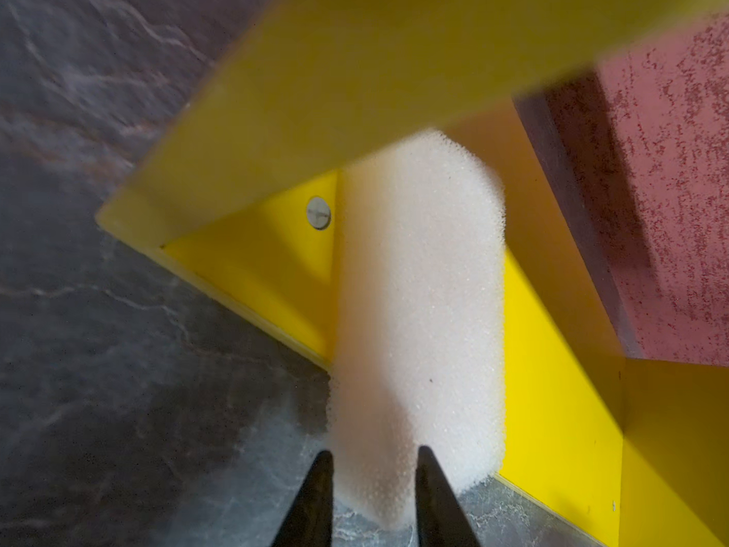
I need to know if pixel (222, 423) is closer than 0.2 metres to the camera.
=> Yes.
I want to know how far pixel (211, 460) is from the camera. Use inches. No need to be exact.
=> 4 inches.
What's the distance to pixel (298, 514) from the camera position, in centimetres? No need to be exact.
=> 7 centimetres.
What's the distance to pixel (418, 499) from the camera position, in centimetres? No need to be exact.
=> 8 centimetres.
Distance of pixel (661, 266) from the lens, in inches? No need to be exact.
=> 18 inches.
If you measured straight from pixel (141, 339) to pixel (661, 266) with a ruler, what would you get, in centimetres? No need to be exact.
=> 58 centimetres.
